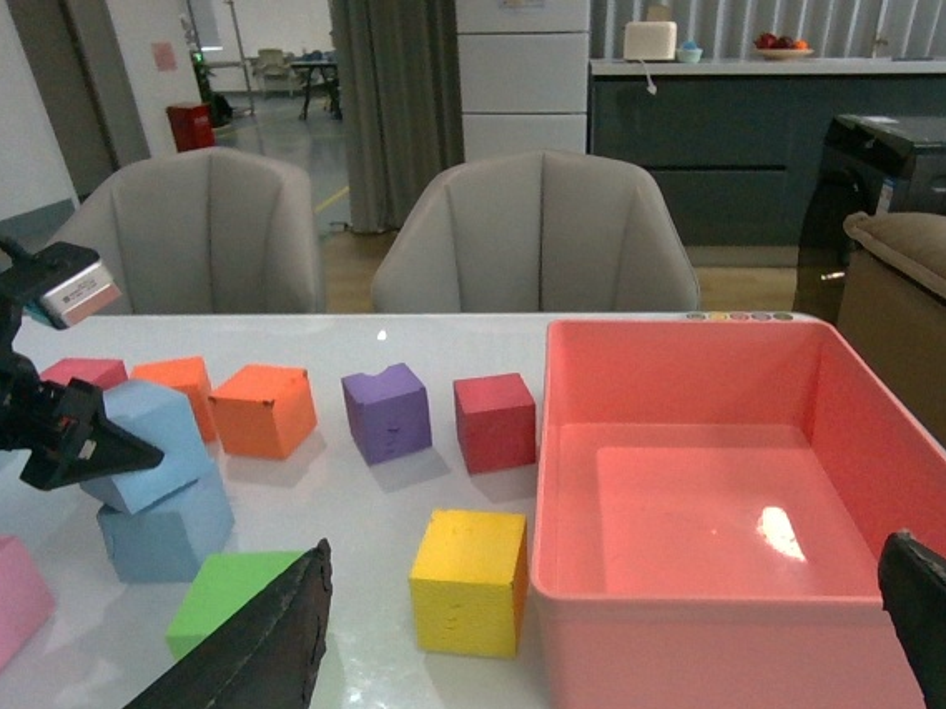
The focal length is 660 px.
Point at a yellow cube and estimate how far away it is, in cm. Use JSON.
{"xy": [471, 581], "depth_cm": 37.0}
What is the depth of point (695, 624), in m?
0.31
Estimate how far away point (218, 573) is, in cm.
37.6
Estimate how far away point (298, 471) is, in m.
0.58
